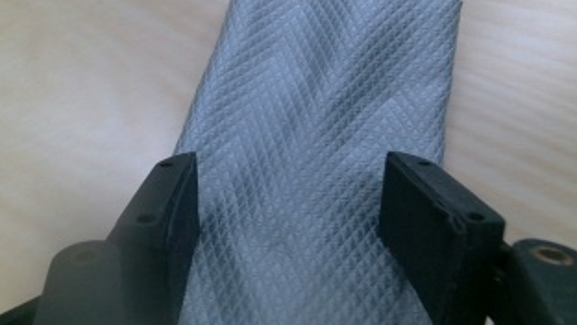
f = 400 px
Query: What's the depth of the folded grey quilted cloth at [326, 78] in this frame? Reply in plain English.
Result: Close to 4.6 in.
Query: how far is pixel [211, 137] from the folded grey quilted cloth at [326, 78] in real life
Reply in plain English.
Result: 1.5 in or so.
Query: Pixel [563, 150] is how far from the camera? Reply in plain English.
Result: Approximately 5.3 in.
